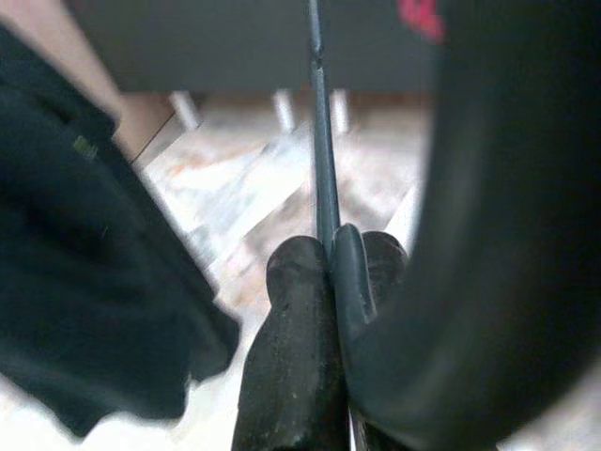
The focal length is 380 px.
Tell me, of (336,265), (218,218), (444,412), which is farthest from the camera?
(218,218)

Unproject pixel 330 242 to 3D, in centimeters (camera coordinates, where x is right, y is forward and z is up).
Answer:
(0.7, 9.5, -0.3)

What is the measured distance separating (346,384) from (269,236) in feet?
2.996

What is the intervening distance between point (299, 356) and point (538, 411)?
4.3 cm

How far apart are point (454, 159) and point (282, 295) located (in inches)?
1.85

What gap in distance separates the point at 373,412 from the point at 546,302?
1.44 inches

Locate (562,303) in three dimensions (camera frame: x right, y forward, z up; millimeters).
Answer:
(46, 67, -13)

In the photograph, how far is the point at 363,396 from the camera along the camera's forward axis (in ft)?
0.218

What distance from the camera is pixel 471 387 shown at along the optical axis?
0.211 feet

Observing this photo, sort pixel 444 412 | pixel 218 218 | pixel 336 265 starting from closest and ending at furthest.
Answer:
1. pixel 444 412
2. pixel 336 265
3. pixel 218 218

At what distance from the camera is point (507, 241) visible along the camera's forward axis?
70 millimetres

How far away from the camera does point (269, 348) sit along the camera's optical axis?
6.7cm

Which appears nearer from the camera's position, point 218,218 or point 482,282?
point 482,282

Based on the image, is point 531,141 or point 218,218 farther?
point 218,218

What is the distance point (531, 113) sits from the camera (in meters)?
0.069

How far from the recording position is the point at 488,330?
0.223 ft

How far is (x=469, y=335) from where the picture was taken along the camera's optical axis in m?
0.069

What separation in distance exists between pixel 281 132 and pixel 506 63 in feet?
3.828

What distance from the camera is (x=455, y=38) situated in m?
0.080

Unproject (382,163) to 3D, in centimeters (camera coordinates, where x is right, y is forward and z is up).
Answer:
(21.7, 104.2, 18.0)

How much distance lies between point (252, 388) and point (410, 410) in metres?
0.027

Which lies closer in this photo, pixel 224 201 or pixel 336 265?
pixel 336 265

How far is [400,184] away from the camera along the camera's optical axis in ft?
3.250
